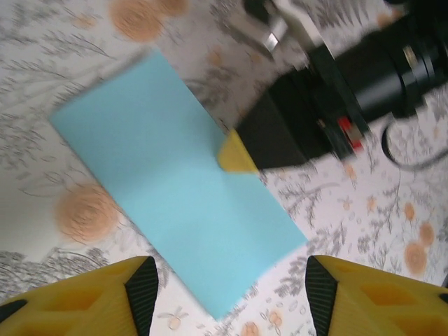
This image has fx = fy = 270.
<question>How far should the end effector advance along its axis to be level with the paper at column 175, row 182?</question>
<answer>127 mm</answer>
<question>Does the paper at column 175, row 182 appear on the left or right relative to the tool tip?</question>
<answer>left</answer>
